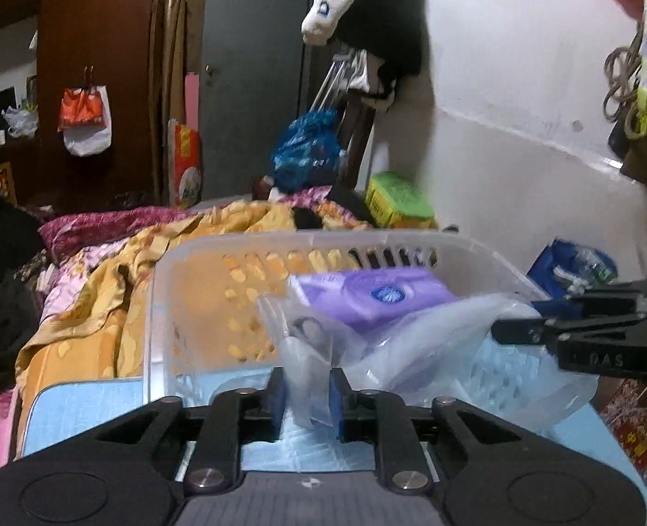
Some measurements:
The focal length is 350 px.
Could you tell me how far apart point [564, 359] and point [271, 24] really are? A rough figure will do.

about 2618 mm

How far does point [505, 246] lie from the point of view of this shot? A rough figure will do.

about 895 mm

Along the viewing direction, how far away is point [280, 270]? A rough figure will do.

about 253 mm

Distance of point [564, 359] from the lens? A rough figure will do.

about 156 mm

